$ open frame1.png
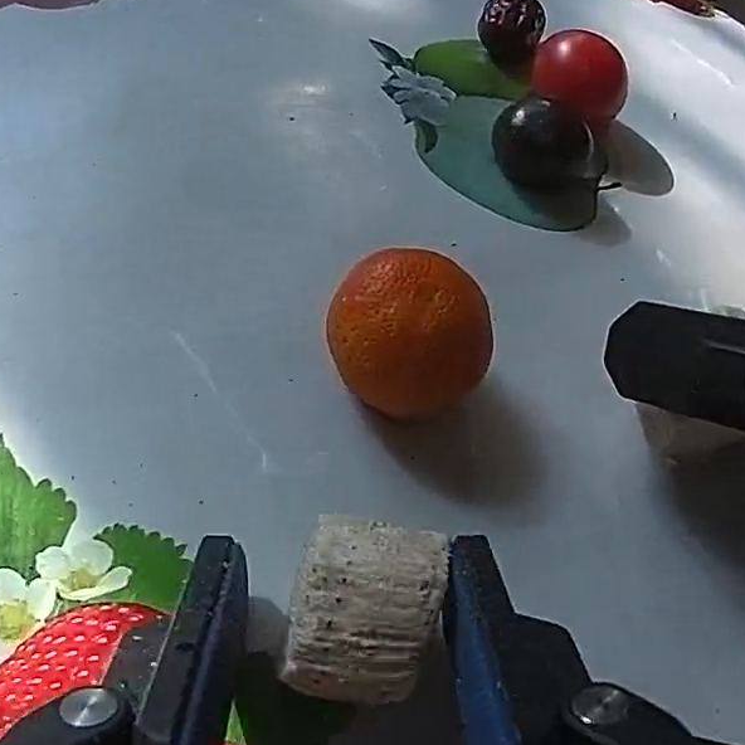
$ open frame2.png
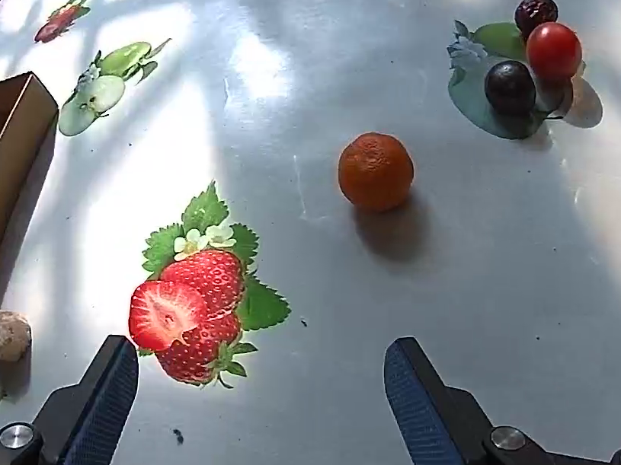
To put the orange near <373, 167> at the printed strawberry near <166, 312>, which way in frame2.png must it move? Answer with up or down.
down
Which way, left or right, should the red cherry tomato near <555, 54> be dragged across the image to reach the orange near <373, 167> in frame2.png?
left
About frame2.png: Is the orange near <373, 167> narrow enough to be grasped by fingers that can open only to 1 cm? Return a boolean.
false
